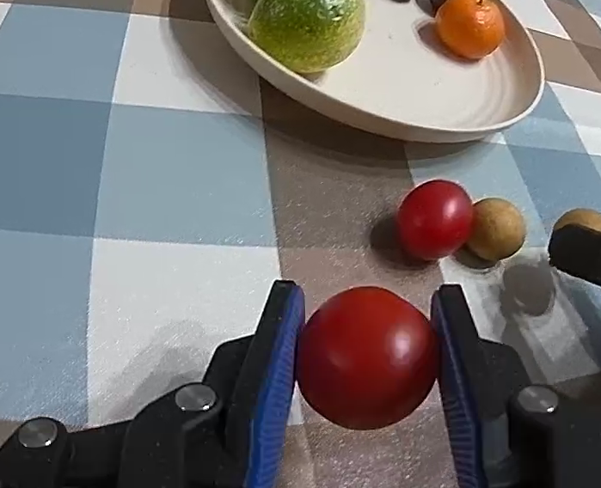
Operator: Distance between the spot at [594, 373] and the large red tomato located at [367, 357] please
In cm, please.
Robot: About 19.8 cm
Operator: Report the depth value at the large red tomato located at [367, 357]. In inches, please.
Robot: About 4.4 in
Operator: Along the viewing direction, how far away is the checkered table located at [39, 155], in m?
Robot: About 0.229 m
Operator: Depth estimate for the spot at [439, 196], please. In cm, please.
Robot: About 24.0 cm
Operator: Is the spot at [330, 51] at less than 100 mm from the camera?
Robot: No
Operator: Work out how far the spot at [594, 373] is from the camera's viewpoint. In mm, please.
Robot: About 244 mm
